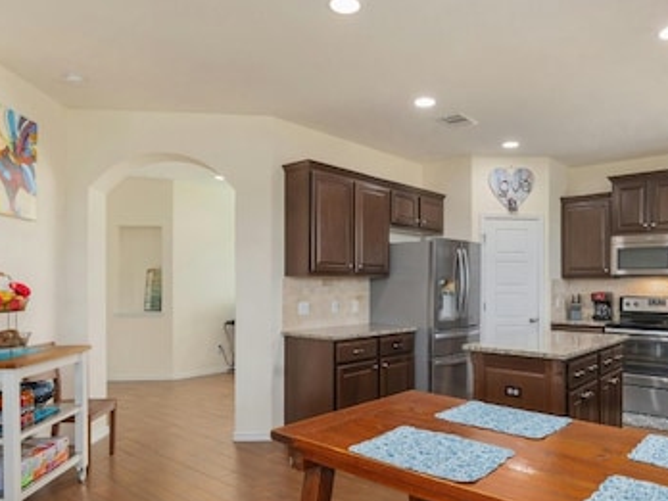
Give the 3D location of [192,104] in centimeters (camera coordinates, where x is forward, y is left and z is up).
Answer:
(416, 108, 113)

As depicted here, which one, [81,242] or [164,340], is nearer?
[81,242]

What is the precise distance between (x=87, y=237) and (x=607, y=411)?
4240 millimetres

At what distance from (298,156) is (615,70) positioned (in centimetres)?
264

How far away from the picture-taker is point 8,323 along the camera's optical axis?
3.52 meters

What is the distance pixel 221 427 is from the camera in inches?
181

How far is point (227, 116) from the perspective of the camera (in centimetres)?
438

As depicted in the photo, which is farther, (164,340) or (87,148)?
(164,340)

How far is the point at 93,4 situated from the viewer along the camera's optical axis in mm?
2758

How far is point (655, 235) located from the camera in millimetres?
4929

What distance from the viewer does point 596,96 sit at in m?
3.67

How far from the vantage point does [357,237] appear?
14.8 ft

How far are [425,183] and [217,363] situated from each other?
405 centimetres

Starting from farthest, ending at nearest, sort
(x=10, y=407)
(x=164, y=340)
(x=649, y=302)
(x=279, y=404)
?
(x=164, y=340), (x=649, y=302), (x=279, y=404), (x=10, y=407)

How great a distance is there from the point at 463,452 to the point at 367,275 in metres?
3.26

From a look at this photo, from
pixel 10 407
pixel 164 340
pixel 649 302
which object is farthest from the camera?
pixel 164 340

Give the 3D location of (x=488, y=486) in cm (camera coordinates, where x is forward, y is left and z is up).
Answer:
(127, -42, -65)

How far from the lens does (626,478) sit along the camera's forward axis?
4.12 feet

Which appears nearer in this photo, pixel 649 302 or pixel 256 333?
pixel 256 333

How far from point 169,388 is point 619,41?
5.92m

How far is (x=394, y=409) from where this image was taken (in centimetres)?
210

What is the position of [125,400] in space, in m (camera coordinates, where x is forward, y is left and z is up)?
(5.79, 2.30, -1.71)

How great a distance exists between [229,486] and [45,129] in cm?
295
